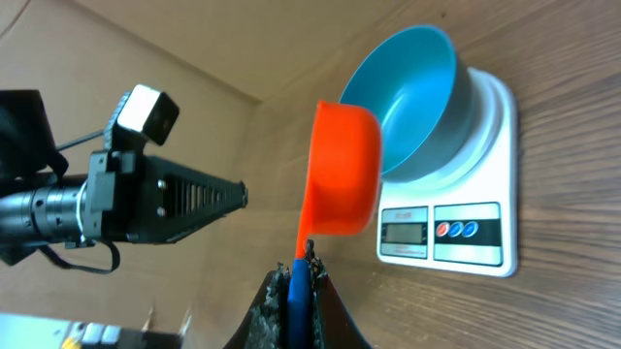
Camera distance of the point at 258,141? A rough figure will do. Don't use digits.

ninety-three centimetres

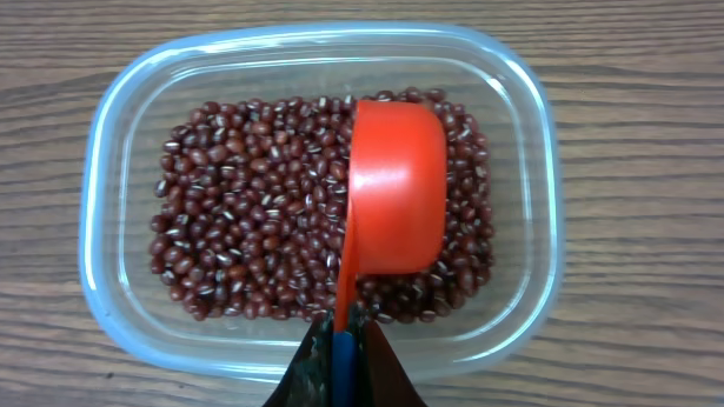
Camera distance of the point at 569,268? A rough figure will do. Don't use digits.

nineteen centimetres

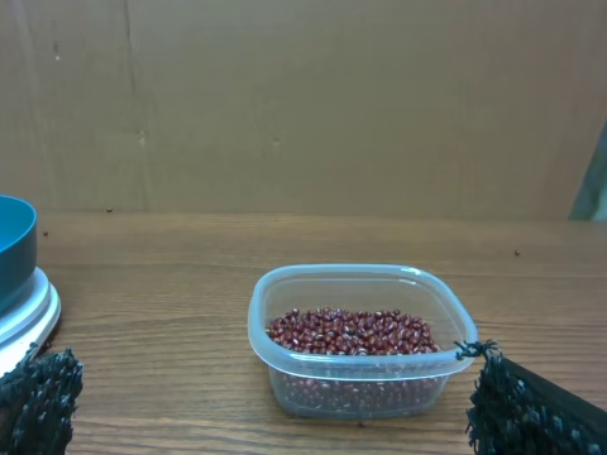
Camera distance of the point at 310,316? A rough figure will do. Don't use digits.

thirty-five centimetres

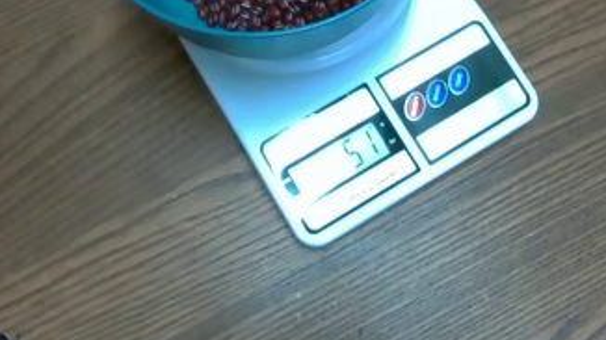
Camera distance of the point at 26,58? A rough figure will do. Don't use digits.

thirty-six centimetres

